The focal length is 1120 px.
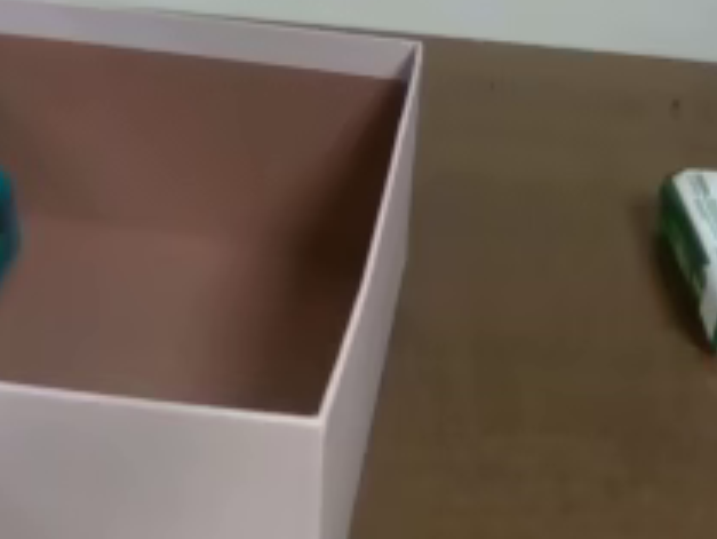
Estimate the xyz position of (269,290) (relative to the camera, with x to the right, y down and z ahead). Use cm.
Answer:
(-3.2, 0.7, 41.1)

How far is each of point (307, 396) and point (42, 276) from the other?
4.56 inches

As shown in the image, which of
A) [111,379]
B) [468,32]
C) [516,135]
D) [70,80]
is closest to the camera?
[111,379]

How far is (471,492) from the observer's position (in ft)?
1.101

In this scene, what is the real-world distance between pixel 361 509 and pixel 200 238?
0.147m

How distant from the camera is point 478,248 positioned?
0.445m

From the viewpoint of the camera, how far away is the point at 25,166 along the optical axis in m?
0.427

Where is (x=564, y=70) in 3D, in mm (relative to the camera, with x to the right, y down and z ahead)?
(112, -108, 590)

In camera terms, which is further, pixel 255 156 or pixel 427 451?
pixel 255 156

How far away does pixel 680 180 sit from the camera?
44.3cm

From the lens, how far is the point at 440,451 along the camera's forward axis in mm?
350

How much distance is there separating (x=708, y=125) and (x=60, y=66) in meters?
0.320

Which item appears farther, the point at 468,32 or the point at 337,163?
the point at 468,32

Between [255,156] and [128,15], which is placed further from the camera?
[255,156]

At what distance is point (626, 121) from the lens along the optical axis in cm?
54.3

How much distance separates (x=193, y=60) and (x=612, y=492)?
0.200 metres

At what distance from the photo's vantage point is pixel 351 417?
0.276m

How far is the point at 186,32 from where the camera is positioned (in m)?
0.382

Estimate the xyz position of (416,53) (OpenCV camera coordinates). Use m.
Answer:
(0.020, -0.073, 0.369)

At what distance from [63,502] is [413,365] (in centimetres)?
16.2

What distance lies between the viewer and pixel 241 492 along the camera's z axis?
232mm

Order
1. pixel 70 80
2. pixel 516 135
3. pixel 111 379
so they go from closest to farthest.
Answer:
pixel 111 379, pixel 70 80, pixel 516 135

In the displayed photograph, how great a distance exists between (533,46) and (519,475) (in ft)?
1.093
